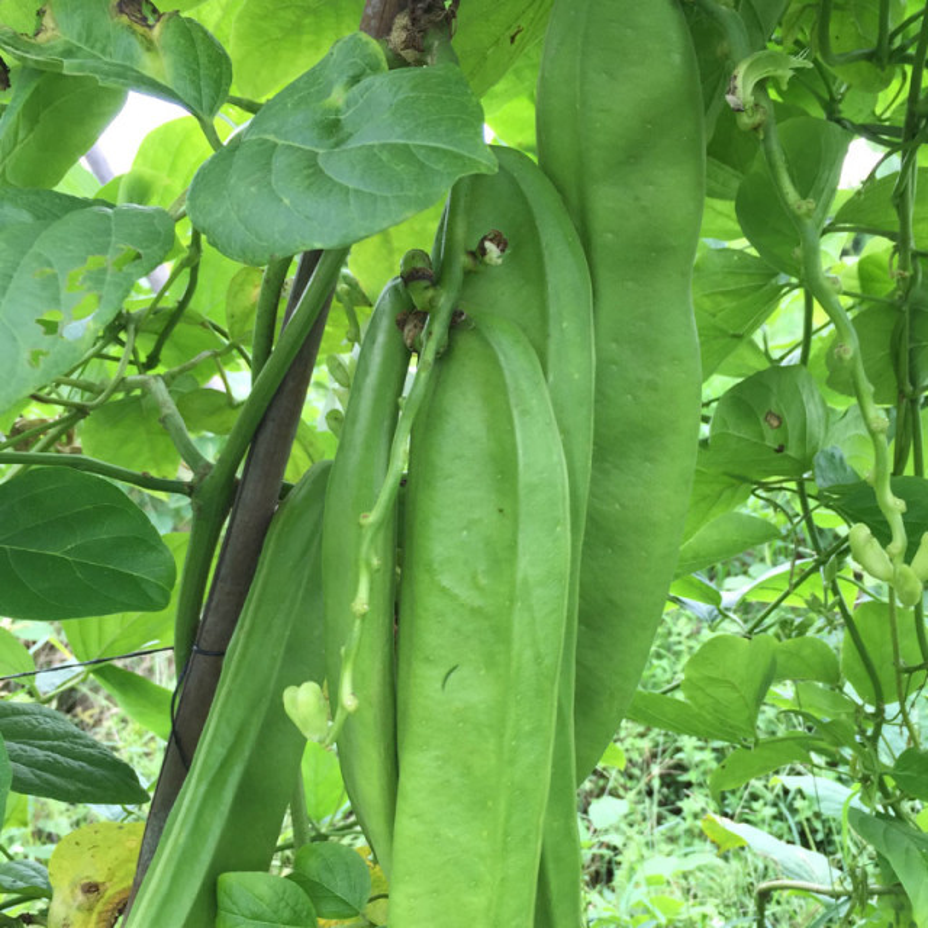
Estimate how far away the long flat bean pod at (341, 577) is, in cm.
41.2
